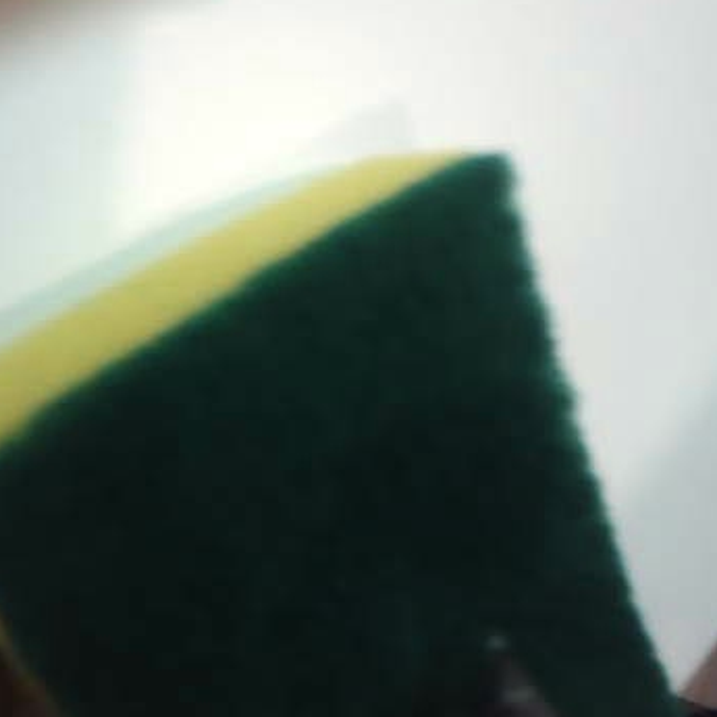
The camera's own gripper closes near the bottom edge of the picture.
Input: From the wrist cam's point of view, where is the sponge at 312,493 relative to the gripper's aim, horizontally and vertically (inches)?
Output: 0.3in right and 0.4in up
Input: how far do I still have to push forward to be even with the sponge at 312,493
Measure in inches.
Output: 0.7in
